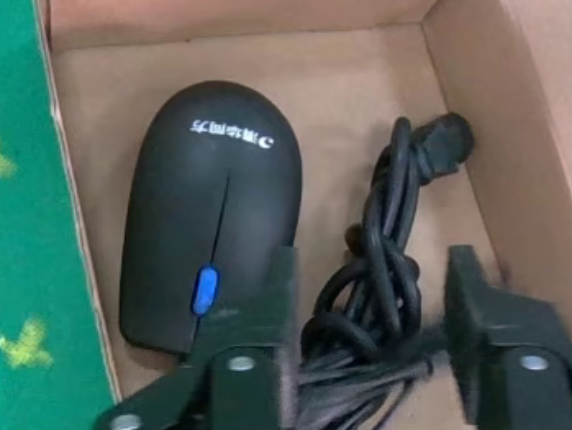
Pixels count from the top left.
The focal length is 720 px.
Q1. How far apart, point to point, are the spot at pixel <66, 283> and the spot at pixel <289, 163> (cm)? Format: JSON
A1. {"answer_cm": 8.9}

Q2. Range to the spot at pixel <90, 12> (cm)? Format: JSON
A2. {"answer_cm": 25.9}

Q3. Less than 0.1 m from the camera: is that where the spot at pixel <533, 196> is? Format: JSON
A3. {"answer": false}

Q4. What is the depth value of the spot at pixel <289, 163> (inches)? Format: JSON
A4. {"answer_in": 10.0}

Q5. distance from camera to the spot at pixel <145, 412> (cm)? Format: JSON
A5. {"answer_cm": 9.8}

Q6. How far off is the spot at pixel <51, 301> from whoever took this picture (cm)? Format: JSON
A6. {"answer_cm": 25.3}

